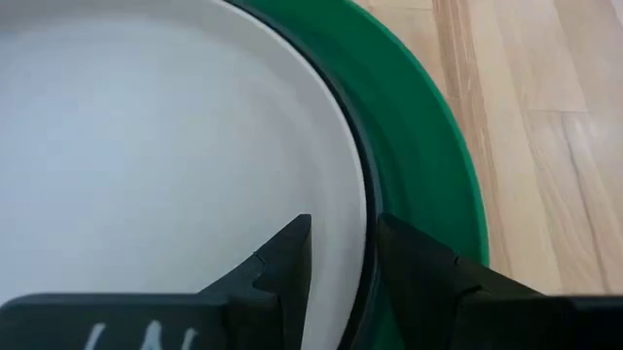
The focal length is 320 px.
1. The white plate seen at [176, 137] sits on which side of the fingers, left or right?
left
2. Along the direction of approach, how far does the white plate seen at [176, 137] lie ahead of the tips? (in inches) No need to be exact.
2 in
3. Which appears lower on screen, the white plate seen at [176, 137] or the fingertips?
the fingertips
